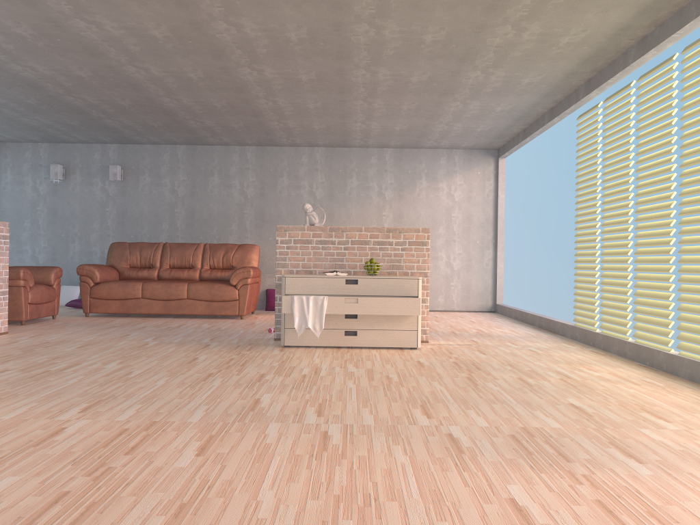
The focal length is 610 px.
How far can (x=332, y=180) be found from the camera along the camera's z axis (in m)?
9.21

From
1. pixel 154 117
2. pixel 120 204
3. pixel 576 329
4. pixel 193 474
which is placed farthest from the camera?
pixel 120 204

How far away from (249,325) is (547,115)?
4.12 meters

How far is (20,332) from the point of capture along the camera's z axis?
19.2ft

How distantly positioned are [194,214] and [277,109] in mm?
2925

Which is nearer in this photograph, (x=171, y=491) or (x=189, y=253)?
(x=171, y=491)

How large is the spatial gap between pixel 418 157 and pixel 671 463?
7335 mm

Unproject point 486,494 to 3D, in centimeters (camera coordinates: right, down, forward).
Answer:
(43, 73, 192)

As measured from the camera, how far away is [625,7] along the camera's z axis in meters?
4.08

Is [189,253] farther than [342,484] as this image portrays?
Yes

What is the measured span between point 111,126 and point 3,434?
6.26 m

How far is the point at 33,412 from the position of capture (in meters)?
2.84

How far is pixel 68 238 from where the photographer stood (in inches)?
363

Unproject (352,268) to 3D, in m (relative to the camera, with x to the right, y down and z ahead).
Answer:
(0.02, 0.05, 5.55)

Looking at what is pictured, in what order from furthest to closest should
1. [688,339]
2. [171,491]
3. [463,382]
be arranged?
1. [688,339]
2. [463,382]
3. [171,491]

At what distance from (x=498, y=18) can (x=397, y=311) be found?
2.30 metres

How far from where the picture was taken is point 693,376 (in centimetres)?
386

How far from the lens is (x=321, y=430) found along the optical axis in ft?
8.60

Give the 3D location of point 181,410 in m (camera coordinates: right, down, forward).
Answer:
(-0.81, 0.71, 2.93)

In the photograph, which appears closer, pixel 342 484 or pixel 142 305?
pixel 342 484

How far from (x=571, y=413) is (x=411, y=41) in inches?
122

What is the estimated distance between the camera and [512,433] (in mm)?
2623

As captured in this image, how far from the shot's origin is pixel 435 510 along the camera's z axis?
178 centimetres
